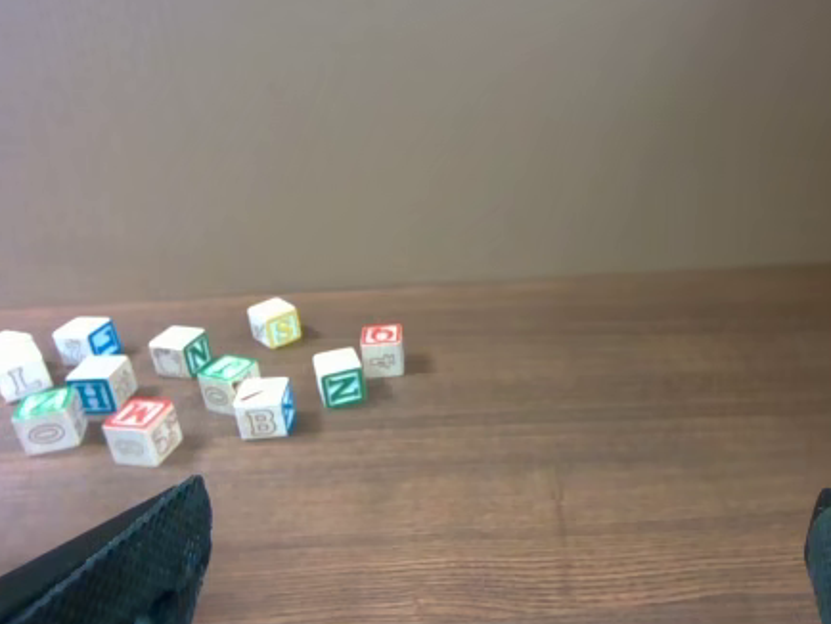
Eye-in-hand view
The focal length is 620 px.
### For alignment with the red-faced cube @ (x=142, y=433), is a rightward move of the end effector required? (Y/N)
N

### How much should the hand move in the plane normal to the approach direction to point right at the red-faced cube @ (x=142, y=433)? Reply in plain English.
The gripper should go 228 mm left and 167 mm down.

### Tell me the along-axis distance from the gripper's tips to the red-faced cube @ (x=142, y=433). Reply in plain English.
Estimated 236 mm.

